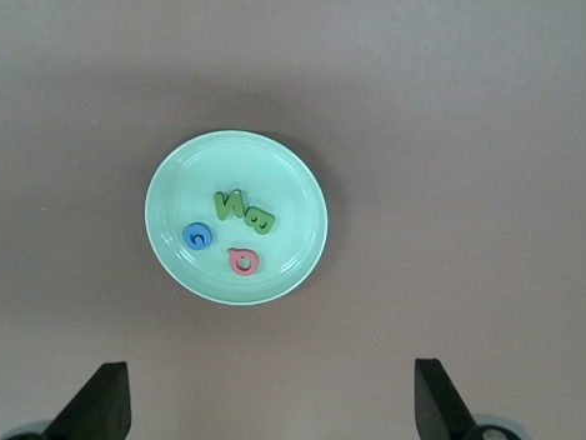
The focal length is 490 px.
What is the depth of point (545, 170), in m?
0.508
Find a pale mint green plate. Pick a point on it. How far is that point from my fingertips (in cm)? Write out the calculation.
Where the fingertips would meet: pixel (272, 368), depth ≈ 16.4 cm
Pale mint green plate: pixel (219, 161), depth ≈ 52.6 cm
Ahead = object depth − fingertip depth = 52.6 − 16.4 = 36.2 cm
Right of the fingertips ≈ -8.1 cm
Down from the fingertips ≈ -9.2 cm
Distance = √(ahead² + right² + down²) = √(36.2² + (-8.1)² + (-9.2)²) = 38.2 cm
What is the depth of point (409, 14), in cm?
47.6
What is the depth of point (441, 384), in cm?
12.8
